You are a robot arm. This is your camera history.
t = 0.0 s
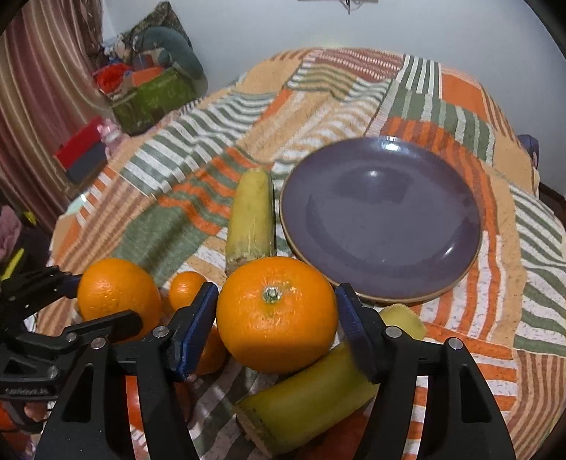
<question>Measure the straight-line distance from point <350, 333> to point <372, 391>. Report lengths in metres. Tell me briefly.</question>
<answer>Best guess: 0.043m.</answer>
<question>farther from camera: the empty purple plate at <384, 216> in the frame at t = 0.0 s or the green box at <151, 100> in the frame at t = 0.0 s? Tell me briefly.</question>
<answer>The farther one is the green box.</answer>
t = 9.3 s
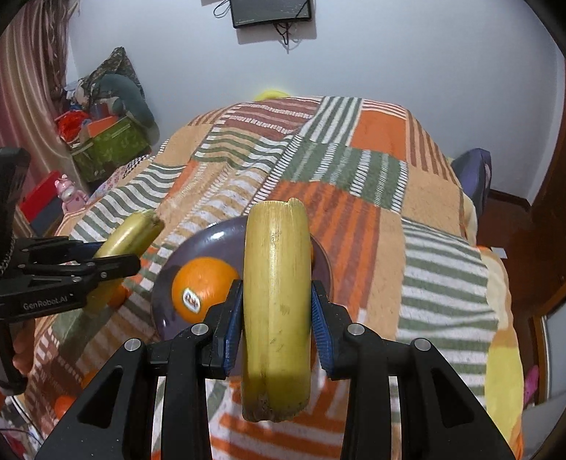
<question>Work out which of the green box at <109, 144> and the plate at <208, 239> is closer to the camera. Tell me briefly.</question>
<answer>Pretty sure it's the plate.</answer>
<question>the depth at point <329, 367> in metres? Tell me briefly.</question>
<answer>It's roughly 0.064m from the lens.</answer>
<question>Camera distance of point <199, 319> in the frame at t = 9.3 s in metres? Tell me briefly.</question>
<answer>The depth is 0.169m.</answer>
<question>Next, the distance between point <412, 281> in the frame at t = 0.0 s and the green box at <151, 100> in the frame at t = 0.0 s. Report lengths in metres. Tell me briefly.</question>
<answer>That's roughly 1.492m.</answer>
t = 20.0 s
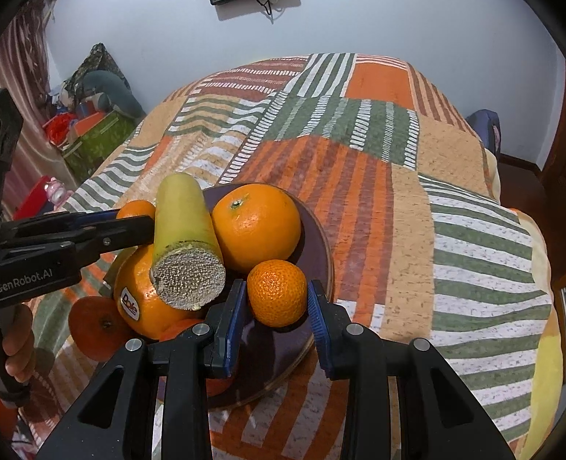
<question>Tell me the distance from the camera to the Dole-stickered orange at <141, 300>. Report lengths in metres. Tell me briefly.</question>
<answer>Roughly 0.106m.</answer>
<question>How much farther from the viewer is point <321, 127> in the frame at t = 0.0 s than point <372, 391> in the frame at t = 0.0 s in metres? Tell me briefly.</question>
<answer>0.183m more distance.</answer>
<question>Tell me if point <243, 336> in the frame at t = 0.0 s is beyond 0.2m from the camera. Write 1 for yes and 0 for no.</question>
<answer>0</answer>
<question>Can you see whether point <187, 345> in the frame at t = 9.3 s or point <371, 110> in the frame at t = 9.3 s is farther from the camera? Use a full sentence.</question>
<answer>Point <371, 110> in the frame at t = 9.3 s is the more distant one.</answer>
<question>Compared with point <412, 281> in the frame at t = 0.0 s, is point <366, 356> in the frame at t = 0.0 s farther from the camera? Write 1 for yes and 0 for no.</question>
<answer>0</answer>
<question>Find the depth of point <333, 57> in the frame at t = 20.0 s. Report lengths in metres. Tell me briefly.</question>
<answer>Somewhere near 0.395m.</answer>
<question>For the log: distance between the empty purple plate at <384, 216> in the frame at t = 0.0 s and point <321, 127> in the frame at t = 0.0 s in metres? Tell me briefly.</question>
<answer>About 0.154m apart.</answer>
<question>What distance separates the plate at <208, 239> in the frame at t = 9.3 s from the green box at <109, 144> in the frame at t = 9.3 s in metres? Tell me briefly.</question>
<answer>I'd say 1.376m.</answer>
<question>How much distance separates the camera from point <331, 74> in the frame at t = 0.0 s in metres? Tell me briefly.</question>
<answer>Depth: 0.350m.</answer>
